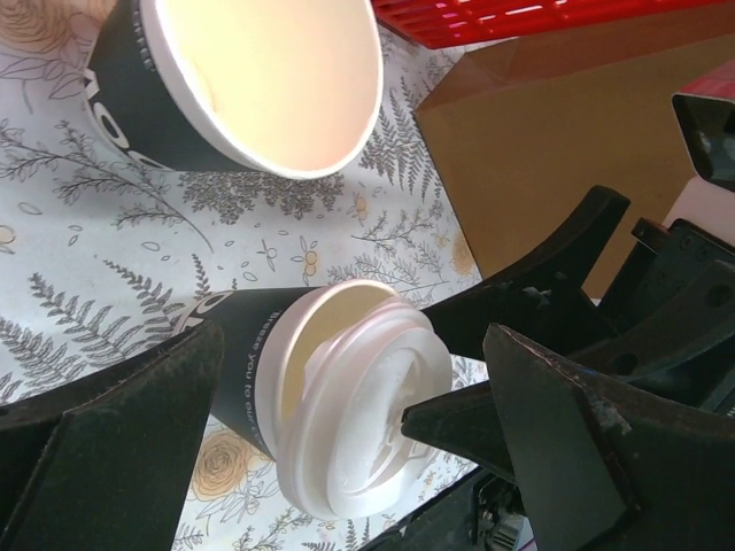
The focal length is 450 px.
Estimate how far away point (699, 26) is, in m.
0.245
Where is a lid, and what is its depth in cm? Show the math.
Pixel: (348, 464)
Edges: (331, 519), (408, 304)
Size in the image = √((408 − 331)² + (519 − 304)²) = 228 px
Physical size ≈ 8.0 cm
Depth = focal length × physical size / size in the image = 450 × 8.0 / 228 = 15.8 cm
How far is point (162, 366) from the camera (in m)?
0.105
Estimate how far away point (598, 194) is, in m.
0.208
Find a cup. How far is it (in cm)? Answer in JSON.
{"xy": [223, 85], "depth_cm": 22.0}
